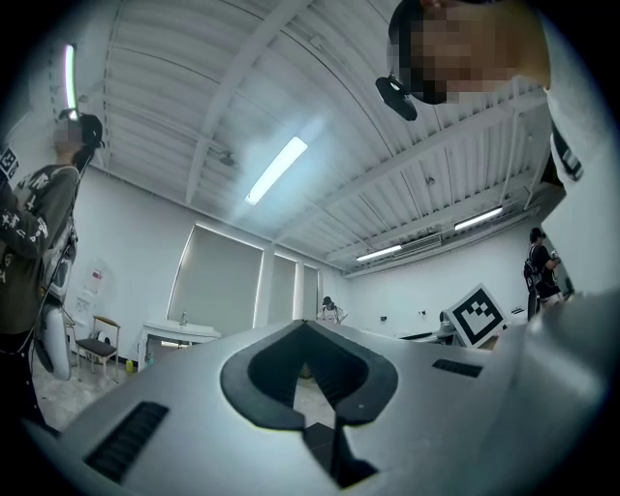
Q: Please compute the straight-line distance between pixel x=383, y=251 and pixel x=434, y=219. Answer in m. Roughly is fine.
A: roughly 1.3 m
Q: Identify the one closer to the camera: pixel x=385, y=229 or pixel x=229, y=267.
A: pixel x=229, y=267
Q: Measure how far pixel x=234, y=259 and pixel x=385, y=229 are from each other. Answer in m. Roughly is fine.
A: roughly 3.3 m
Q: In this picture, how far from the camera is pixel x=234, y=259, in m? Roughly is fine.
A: roughly 2.8 m
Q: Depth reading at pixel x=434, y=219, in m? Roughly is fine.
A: roughly 2.3 m
